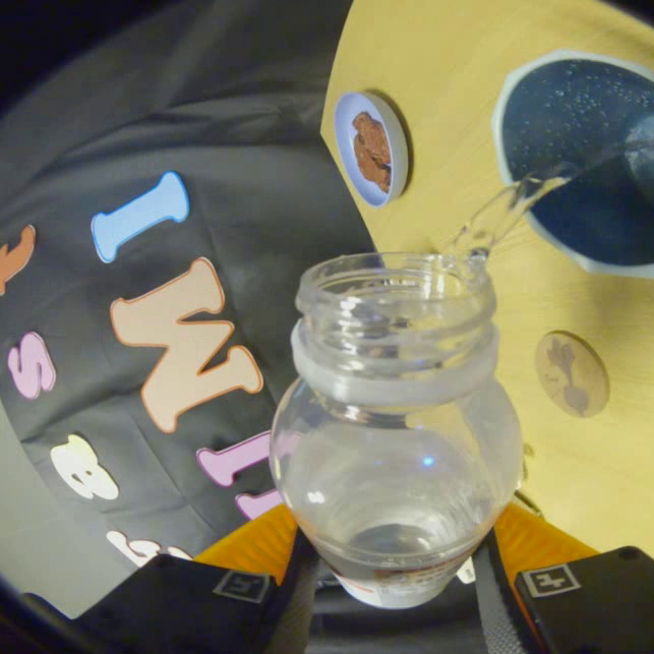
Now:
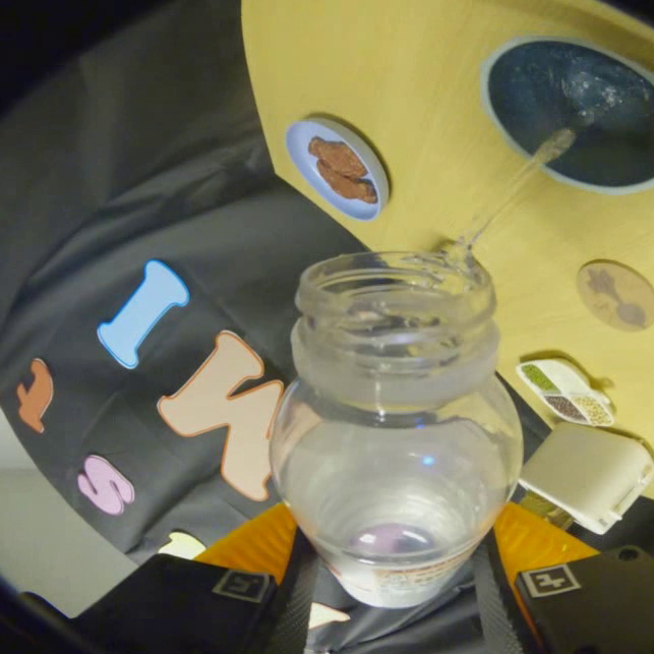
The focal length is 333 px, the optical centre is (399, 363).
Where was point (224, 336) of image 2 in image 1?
[200, 262]
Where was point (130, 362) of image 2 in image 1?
[107, 256]
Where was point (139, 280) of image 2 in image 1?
[152, 185]
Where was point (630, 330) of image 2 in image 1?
[569, 412]
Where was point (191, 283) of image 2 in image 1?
[195, 204]
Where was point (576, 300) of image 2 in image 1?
[531, 363]
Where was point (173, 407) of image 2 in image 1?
[125, 312]
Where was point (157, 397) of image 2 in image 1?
[115, 297]
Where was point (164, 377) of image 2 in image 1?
[129, 281]
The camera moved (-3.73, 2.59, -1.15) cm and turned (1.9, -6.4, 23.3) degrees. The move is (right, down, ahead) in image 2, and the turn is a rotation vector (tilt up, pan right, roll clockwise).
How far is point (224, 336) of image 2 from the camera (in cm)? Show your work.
In image 1: (200, 262)
Lens distortion: too large to triangulate
Estimated depth ~ 67.2 cm
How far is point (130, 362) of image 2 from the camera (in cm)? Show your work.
In image 1: (107, 256)
Lens distortion: too large to triangulate
Estimated depth ~ 64.6 cm
